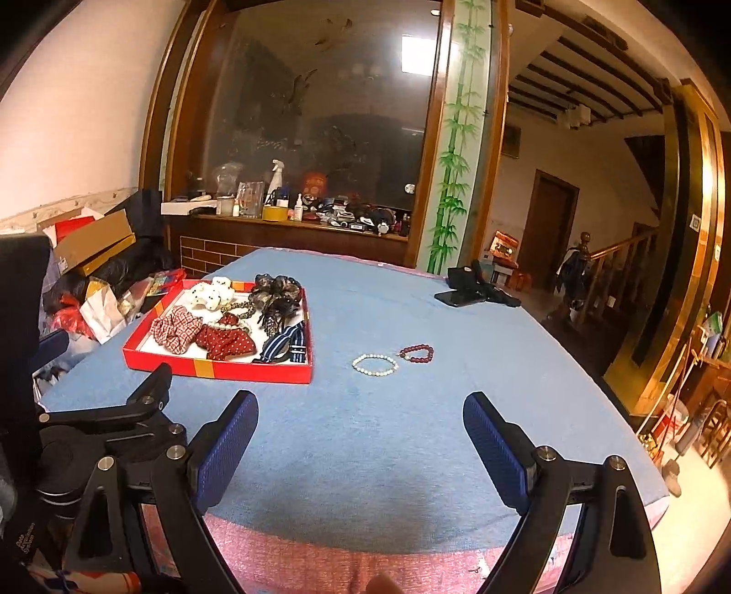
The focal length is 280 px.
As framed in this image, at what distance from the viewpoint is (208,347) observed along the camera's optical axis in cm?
33.5

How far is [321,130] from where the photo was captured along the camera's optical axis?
1030 millimetres

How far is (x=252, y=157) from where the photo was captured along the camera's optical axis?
1120 mm

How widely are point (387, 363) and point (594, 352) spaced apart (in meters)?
2.706

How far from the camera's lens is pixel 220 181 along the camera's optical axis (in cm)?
118.7

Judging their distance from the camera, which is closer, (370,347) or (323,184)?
(370,347)

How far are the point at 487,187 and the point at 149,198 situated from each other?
5.217ft

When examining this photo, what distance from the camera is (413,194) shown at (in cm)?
109.4

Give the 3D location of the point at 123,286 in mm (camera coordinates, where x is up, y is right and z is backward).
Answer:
(117, -948, -823)

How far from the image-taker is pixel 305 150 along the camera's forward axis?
1077mm

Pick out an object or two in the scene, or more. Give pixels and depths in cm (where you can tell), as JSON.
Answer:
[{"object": "striped band", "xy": [286, 345]}, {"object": "dark scrunchie", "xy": [279, 293], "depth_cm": 49.0}]

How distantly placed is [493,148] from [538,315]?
2968 millimetres

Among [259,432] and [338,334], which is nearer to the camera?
[259,432]

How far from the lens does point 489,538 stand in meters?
0.167

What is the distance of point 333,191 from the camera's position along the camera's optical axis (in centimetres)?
113.7

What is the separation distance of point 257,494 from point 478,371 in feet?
1.220

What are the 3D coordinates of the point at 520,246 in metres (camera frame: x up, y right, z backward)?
(1.169, 2.700, -4.076)

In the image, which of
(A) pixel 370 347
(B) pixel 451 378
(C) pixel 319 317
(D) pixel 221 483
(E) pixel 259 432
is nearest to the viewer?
(D) pixel 221 483
